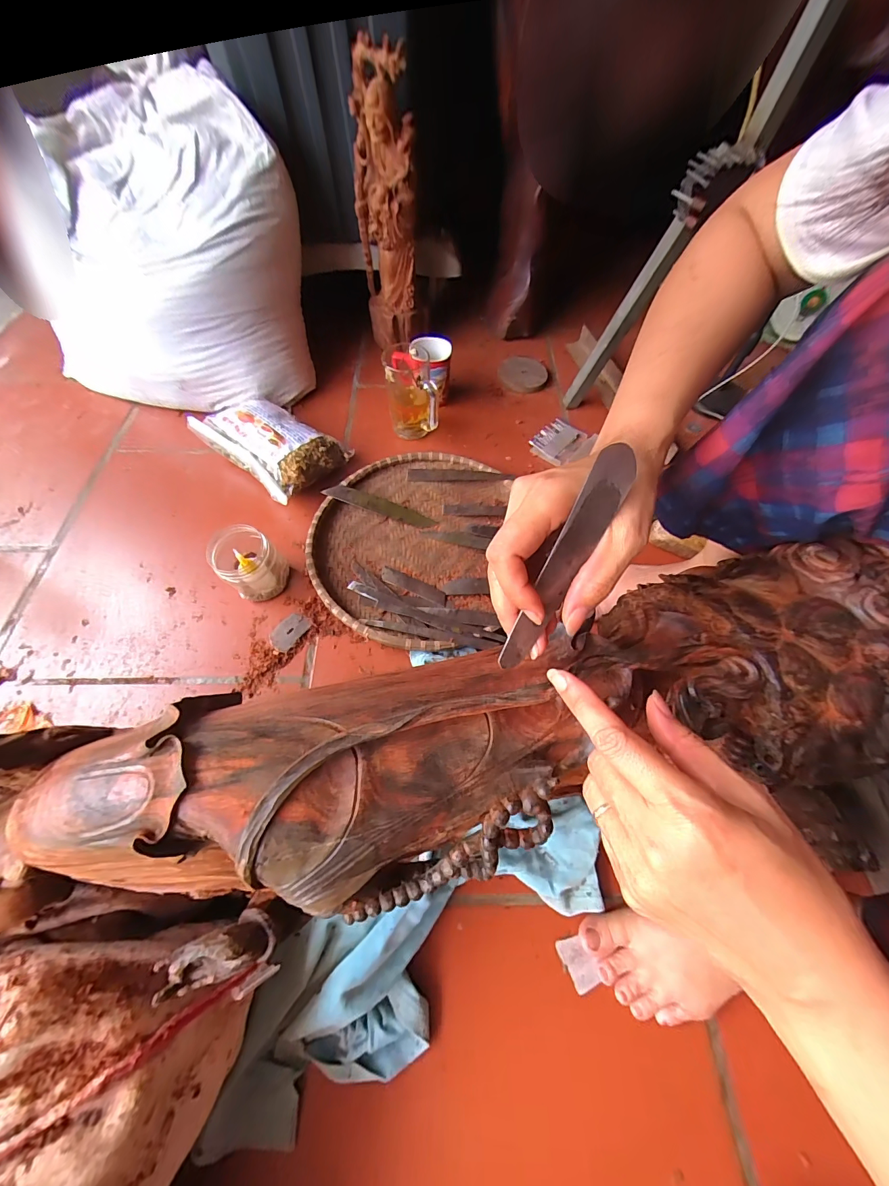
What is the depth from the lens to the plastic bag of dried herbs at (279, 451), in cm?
62.8
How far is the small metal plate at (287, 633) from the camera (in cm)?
50.6
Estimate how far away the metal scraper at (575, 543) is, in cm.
20.7
